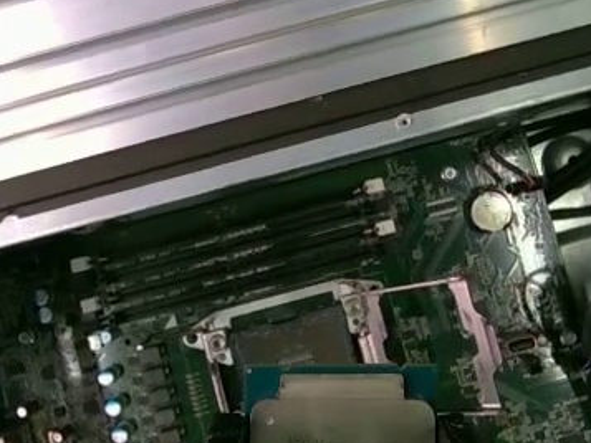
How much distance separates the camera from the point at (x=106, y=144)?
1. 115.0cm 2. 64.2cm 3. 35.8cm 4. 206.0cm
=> 3. 35.8cm
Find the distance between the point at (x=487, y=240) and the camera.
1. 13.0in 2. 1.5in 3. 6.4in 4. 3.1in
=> 1. 13.0in
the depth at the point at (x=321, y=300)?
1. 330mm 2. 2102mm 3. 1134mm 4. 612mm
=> 1. 330mm
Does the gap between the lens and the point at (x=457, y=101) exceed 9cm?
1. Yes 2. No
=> 1. Yes
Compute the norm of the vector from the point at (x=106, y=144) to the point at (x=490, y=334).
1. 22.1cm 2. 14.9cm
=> 1. 22.1cm
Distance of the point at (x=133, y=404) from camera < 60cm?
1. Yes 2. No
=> 1. Yes
